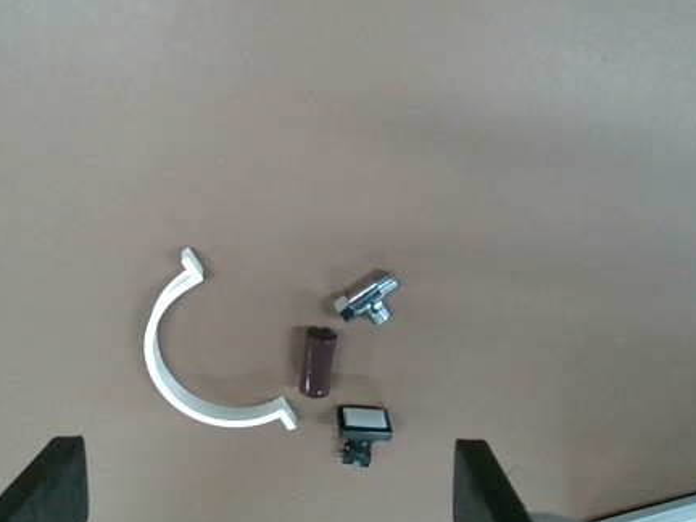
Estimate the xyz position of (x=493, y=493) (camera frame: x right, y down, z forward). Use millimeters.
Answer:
(29, 47, 129)

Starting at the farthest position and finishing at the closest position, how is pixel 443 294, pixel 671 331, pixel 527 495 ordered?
pixel 527 495 → pixel 671 331 → pixel 443 294

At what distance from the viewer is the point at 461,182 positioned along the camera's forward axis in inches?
22.24

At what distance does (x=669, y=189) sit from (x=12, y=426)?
0.662 metres

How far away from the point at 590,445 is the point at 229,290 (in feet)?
1.369

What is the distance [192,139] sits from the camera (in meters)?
0.519

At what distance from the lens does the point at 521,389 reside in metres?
0.646

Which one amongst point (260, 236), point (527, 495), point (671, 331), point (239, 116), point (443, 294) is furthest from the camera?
point (527, 495)

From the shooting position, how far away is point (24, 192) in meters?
0.515

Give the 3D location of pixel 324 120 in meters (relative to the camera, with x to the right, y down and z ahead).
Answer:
(-0.021, -0.121, 0.529)

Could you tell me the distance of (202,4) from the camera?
1.592 feet

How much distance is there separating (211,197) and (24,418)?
0.286 m

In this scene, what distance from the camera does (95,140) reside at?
1.669 feet

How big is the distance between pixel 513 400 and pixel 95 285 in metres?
0.423

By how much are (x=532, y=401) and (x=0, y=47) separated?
1.932ft

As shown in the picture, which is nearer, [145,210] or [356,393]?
[145,210]

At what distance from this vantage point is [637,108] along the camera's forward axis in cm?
56.4

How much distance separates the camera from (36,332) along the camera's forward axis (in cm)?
55.8

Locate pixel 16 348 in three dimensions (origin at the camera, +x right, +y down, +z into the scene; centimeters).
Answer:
(-30.7, 8.1, 56.0)

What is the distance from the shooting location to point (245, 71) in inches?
19.96

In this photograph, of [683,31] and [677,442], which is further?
[677,442]

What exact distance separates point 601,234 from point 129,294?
0.442 meters

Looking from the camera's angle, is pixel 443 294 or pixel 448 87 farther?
pixel 443 294
